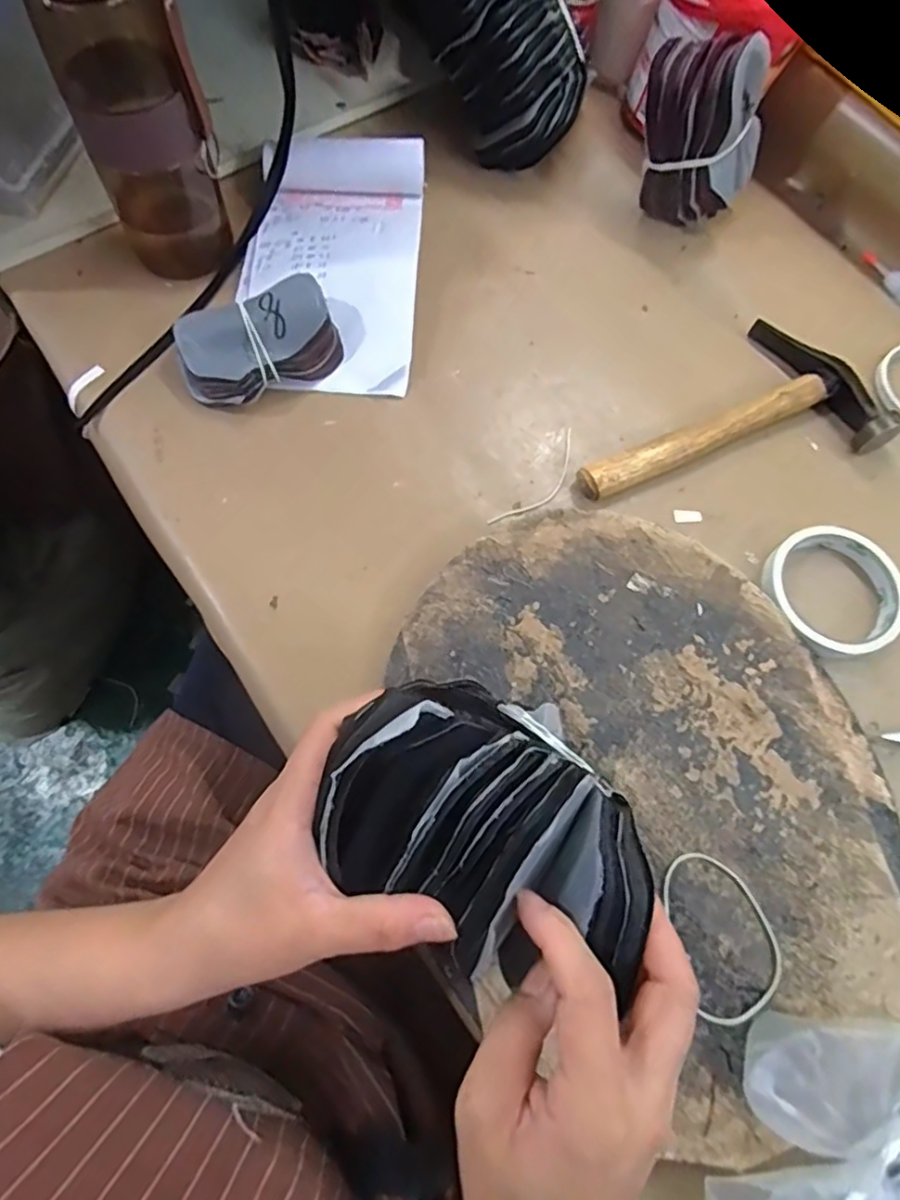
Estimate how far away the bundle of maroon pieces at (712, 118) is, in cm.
49.6
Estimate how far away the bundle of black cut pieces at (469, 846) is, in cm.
25.4
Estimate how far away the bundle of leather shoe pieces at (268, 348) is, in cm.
45.2
